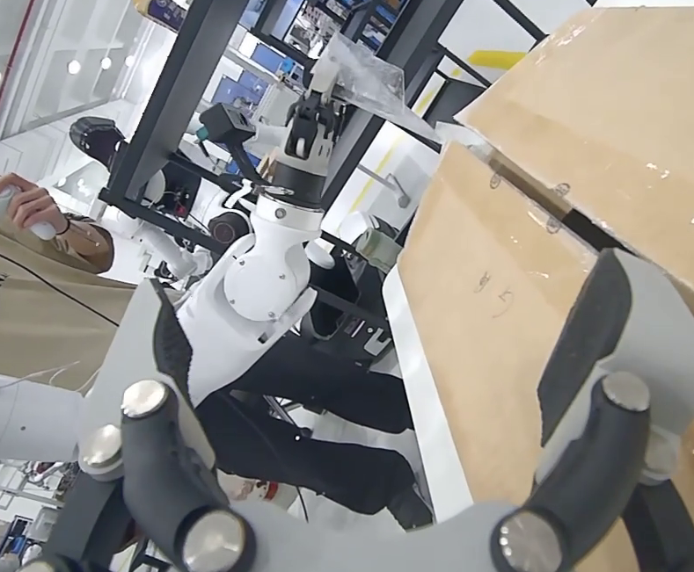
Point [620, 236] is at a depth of fourteen centimetres.
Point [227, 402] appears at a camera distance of eighty-six centimetres.
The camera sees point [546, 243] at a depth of nineteen centimetres.
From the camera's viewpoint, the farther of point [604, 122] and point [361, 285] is point [361, 285].
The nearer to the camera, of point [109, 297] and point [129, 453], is point [129, 453].
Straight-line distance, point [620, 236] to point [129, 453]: sixteen centimetres.
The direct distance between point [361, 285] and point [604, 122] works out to one hundred twenty-two centimetres.
